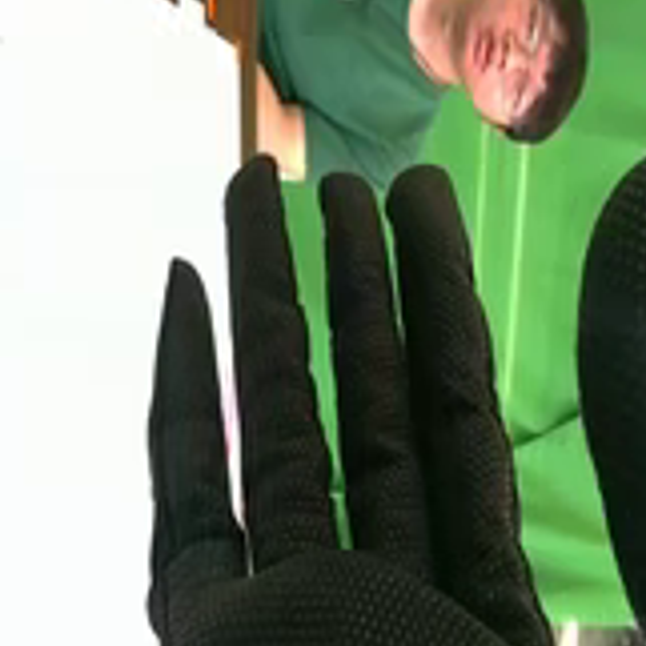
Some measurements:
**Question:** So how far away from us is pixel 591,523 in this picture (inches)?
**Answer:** Looks like 50.9 inches.

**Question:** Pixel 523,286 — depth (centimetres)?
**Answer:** The camera is 133.1 centimetres from pixel 523,286.

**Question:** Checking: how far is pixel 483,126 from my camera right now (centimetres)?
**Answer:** Maybe 131.4 centimetres.

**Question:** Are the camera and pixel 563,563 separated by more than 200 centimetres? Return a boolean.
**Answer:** False

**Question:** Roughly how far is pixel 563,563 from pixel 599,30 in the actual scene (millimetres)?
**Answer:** It comes to 881 millimetres.

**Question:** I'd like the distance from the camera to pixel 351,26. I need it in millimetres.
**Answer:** Its depth is about 889 millimetres.

